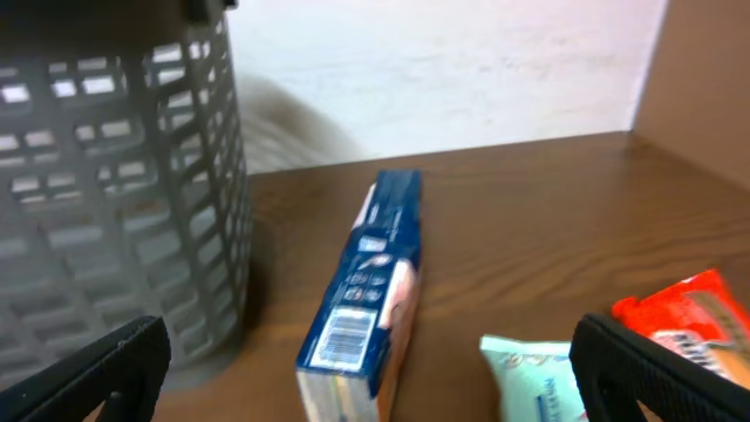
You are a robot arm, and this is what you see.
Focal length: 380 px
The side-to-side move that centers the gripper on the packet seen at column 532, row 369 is 10.3 centimetres right.
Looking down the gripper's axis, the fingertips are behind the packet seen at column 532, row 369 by 10.8 centimetres.
